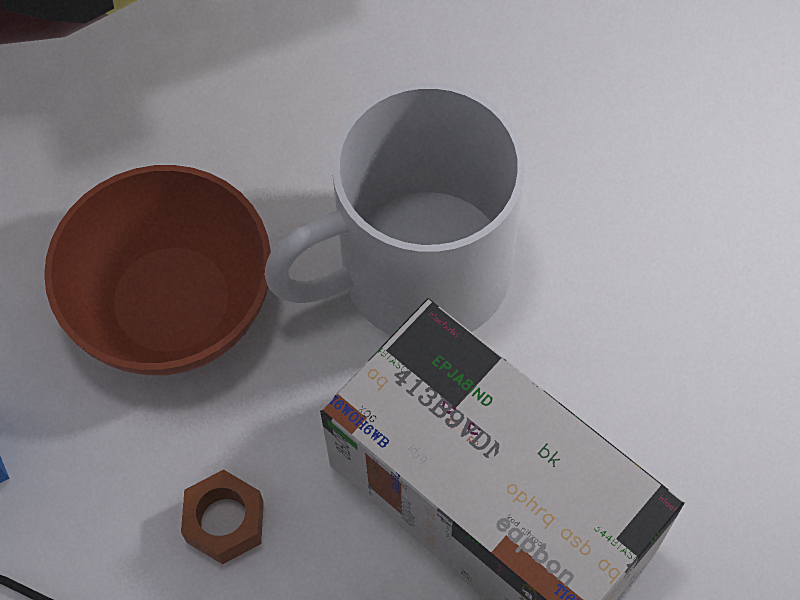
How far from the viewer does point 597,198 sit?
70.4cm

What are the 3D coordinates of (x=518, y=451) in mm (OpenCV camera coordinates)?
(46, 59, 577)

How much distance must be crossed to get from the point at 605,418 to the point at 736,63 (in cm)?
19.8

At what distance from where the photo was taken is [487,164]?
65.4 centimetres

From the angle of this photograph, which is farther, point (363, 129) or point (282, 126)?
point (282, 126)

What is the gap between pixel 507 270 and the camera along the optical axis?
2.148 feet

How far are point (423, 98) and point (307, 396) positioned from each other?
14.3cm

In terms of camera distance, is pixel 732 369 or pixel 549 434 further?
pixel 732 369

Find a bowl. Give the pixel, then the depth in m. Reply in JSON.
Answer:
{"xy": [158, 269], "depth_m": 0.688}

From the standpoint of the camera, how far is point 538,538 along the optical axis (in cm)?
56.3

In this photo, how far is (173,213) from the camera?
2.248ft

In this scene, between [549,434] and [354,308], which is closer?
[549,434]

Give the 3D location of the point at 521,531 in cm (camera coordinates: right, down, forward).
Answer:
(4.6, 8.8, 56.4)

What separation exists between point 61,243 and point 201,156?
0.092m

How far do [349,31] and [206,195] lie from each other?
0.127 m

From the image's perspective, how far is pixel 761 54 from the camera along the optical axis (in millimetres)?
735

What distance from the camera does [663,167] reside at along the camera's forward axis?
0.710 meters

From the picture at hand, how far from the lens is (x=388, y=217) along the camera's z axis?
27.44 inches
